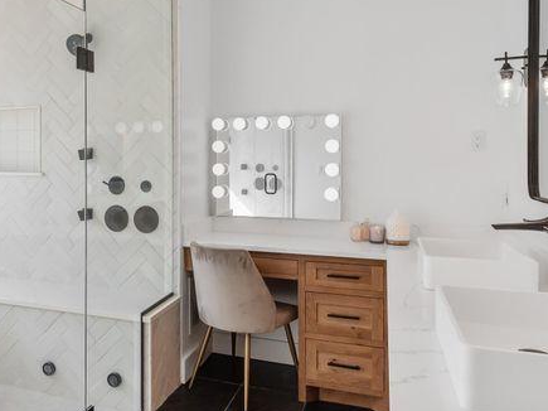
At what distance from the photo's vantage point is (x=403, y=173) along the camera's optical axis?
3279 mm

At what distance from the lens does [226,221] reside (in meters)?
3.45

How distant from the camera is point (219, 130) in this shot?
11.1 ft

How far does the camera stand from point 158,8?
2.69 m

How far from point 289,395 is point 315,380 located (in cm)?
25

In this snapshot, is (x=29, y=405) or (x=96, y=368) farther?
(x=96, y=368)

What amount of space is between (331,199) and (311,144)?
0.37 m

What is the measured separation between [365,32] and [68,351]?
2511mm

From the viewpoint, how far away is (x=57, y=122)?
6.44 ft

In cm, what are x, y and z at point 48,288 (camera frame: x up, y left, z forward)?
(-34, 93, 195)

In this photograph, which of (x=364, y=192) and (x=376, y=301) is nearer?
(x=376, y=301)

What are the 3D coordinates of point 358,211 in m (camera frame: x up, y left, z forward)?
(-0.03, -0.49, 3.34)

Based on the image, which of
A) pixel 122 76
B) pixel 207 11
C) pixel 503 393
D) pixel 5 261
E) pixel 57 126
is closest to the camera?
pixel 503 393

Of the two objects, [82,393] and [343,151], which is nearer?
[82,393]

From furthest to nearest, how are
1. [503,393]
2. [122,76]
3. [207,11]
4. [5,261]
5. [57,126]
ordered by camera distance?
1. [207,11]
2. [122,76]
3. [57,126]
4. [5,261]
5. [503,393]

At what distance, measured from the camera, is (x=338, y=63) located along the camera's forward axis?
10.8 ft

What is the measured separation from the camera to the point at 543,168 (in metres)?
2.38

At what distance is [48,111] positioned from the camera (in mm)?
1900

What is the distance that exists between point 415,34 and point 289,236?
4.72ft

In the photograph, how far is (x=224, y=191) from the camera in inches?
134

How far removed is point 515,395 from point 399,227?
2043 mm

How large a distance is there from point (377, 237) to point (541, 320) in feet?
5.07

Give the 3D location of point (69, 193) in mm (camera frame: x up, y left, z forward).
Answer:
(51, 895, 2076)
